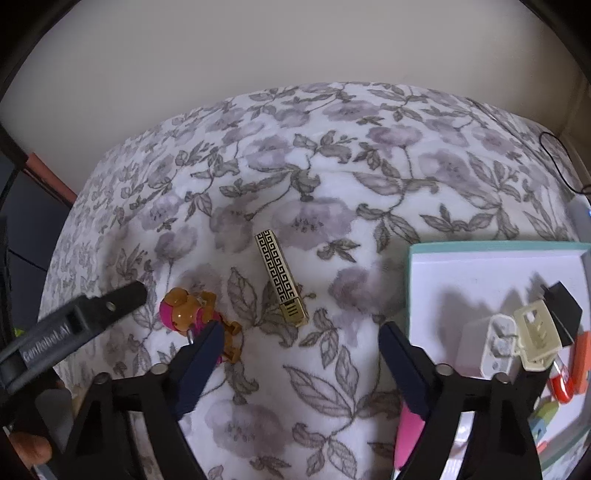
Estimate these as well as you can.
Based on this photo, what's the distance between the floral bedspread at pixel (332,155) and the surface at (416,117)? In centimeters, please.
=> around 14.2 centimeters
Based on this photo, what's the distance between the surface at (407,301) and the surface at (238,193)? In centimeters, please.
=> around 19.7 centimeters
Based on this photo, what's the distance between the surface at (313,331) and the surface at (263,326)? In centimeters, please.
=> around 4.0 centimeters
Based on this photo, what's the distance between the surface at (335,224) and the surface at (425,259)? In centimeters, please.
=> around 8.3 centimeters
